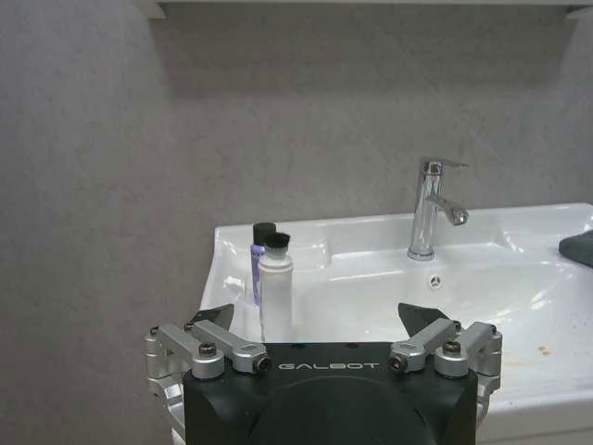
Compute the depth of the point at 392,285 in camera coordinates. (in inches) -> roughly 25 in
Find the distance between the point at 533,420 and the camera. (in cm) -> roughly 31 cm
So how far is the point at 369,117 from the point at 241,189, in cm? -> roughly 28 cm
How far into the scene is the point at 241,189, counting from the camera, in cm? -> roughly 69 cm
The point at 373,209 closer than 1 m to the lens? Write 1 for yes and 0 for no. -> 1
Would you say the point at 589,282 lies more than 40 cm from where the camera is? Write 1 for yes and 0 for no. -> 1
